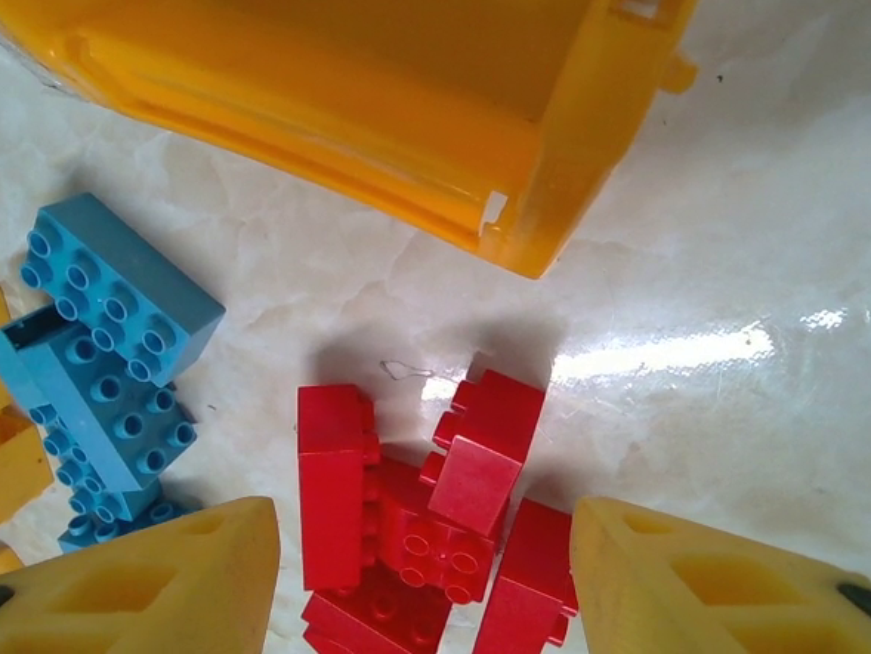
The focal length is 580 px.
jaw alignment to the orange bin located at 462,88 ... right by 0.9 centimeters, up by 5.9 centimeters
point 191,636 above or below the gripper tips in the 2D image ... below
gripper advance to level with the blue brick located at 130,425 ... 10.4 centimeters
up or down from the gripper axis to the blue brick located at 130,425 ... down
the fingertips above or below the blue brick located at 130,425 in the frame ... below
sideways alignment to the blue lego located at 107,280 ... left by 10.2 centimeters
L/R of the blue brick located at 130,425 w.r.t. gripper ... left
